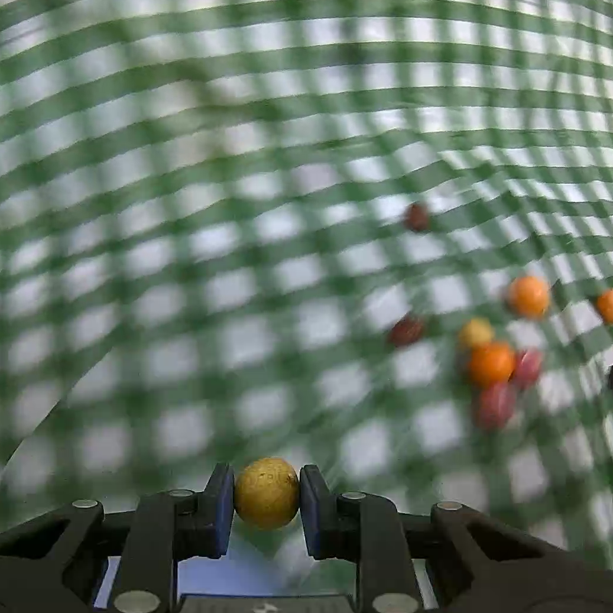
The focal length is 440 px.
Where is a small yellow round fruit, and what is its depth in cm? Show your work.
Position in the image: (267, 486)
Opposite edges: (266, 458), (266, 529)
Span in the image = 529 - 458 = 71 px
Real span: about 2.2 cm
Depth = focal length * real span / span in the image = 440 * 2.2 / 71 = 13.6 cm
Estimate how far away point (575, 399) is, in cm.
29.9
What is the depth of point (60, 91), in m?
0.327
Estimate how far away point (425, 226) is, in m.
0.389
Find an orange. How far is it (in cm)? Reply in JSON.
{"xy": [490, 361], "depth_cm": 29.9}
